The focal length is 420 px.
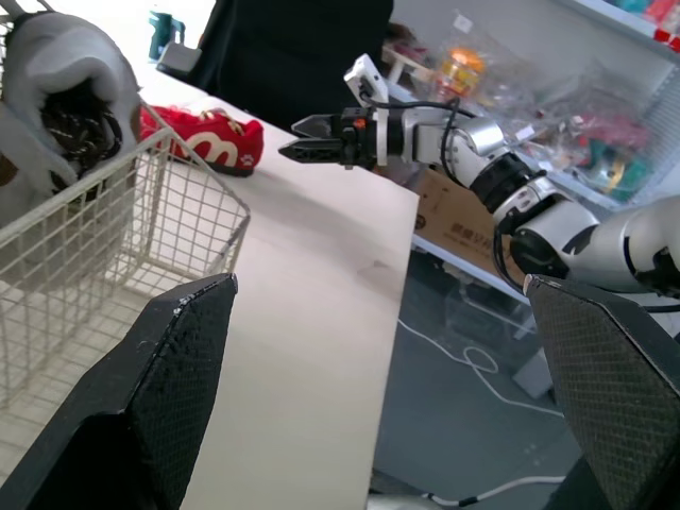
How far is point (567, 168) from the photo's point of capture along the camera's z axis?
144.9cm

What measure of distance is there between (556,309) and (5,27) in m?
0.261

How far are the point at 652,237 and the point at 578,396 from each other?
1.012 feet

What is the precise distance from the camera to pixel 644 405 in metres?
0.063

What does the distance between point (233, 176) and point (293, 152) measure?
0.098 metres

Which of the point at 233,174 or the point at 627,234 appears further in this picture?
the point at 233,174

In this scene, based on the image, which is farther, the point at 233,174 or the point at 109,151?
the point at 233,174

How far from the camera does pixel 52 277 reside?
0.237 meters

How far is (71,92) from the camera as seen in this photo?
196mm

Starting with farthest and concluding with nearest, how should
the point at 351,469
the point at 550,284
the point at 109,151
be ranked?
the point at 351,469 → the point at 109,151 → the point at 550,284

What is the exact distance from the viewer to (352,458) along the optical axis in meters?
0.299

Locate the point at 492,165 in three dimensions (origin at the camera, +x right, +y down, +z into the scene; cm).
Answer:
(15.4, -9.4, 43.2)

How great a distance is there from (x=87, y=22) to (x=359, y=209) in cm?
42.7

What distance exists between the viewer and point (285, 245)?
465 mm

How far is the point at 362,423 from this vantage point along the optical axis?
0.326 meters

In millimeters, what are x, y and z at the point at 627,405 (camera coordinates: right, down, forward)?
(46, 24, 67)

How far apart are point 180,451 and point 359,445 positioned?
266 millimetres

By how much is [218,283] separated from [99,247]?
21.4 cm

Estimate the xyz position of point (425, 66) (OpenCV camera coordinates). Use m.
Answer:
(0.288, -0.665, 1.464)

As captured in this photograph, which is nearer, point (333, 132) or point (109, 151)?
point (109, 151)

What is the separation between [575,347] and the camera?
0.082m

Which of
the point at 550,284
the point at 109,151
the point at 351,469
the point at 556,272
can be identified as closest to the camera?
the point at 550,284

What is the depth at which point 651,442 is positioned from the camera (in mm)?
63
